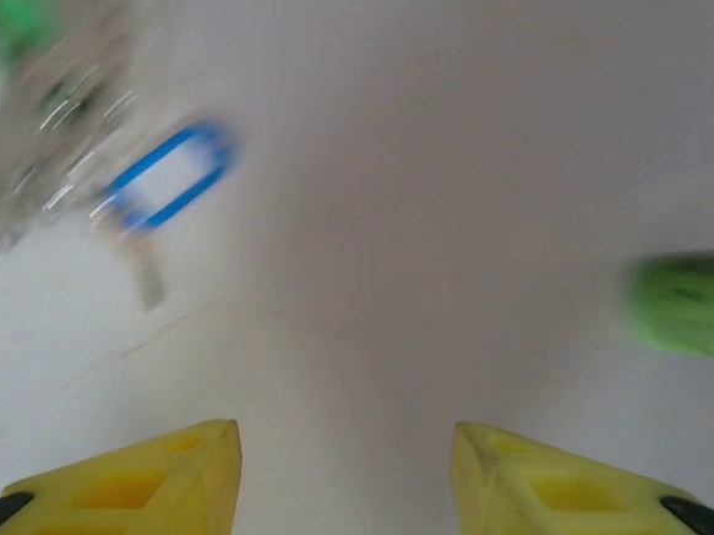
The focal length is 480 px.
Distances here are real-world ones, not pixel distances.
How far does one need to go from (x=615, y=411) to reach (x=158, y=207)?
234 millimetres

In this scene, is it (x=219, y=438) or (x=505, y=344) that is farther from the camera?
(x=505, y=344)

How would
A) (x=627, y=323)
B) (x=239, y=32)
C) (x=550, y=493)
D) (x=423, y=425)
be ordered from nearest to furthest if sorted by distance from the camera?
(x=550, y=493), (x=239, y=32), (x=423, y=425), (x=627, y=323)

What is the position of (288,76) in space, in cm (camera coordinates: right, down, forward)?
(-2.7, -7.6, 19.0)

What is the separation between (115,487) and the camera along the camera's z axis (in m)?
0.071

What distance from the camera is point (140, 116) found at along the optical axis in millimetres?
171

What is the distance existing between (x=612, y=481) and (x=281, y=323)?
13.4cm

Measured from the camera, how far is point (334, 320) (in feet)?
0.635

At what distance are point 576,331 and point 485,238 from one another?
6.8 cm

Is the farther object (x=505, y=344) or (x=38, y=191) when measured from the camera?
(x=505, y=344)

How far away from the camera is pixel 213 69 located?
0.592 feet

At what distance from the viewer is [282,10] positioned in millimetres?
190

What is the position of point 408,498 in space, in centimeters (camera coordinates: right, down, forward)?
(2.2, 9.8, 20.2)

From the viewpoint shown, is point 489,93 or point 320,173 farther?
point 489,93

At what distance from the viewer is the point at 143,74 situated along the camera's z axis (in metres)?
0.171

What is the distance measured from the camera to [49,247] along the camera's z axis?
159 millimetres

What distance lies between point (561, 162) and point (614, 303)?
76mm

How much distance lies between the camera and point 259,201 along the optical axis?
0.185 m

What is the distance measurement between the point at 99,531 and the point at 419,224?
0.555 feet

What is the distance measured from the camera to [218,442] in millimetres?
79

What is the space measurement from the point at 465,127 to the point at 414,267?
6.8 centimetres

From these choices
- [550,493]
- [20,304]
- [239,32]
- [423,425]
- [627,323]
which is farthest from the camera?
[627,323]

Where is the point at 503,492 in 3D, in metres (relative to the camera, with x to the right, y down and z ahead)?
(0.021, 0.032, 0.068)
